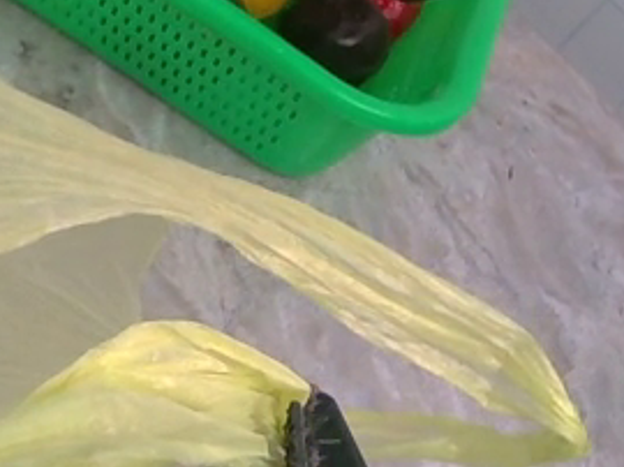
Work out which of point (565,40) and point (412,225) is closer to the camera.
point (412,225)
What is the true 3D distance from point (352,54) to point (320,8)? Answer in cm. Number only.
3.3
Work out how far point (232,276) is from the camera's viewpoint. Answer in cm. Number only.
43.0
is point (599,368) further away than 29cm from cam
yes
